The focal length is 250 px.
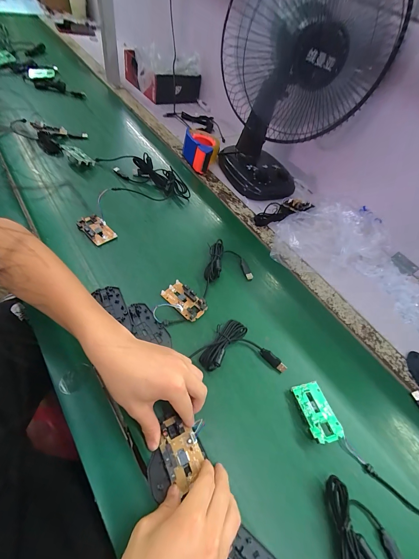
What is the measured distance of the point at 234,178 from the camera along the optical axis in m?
0.72

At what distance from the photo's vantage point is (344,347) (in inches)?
18.08

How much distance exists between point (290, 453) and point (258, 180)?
1.970ft

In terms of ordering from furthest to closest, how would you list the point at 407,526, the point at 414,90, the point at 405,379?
the point at 414,90 → the point at 405,379 → the point at 407,526

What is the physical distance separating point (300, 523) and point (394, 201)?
81.4cm

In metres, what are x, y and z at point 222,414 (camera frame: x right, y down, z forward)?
(0.018, 0.194, 0.367)

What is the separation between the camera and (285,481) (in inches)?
12.98

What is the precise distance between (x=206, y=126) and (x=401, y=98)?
597mm

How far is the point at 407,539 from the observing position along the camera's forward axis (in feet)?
1.03

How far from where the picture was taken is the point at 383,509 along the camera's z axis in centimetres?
32.8

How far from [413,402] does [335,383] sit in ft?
0.45

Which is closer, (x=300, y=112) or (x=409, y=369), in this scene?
(x=409, y=369)

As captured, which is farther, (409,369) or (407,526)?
(409,369)

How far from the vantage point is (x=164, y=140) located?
33.23 inches

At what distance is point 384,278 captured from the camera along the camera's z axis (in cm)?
59.0

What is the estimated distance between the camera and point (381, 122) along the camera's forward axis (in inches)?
24.06

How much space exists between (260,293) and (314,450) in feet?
0.85

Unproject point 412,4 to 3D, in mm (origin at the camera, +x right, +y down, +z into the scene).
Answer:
(340, -460, 426)

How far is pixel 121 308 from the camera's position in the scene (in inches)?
16.46

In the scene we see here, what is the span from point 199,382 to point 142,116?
0.99 metres

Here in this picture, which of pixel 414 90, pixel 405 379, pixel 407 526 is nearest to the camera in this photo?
pixel 407 526

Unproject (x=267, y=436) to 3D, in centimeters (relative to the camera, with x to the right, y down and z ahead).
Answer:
(8.1, 21.8, 35.3)

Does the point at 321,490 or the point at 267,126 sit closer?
the point at 321,490
